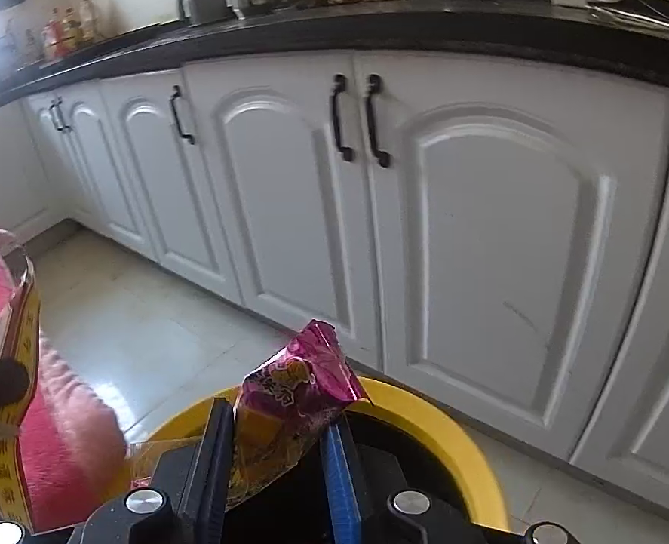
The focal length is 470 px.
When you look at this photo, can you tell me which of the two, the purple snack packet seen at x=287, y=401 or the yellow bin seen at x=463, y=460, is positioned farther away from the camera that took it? the yellow bin
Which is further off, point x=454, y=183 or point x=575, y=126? point x=454, y=183
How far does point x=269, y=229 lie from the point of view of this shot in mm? 876 millimeters
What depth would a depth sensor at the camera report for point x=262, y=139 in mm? 749 millimeters
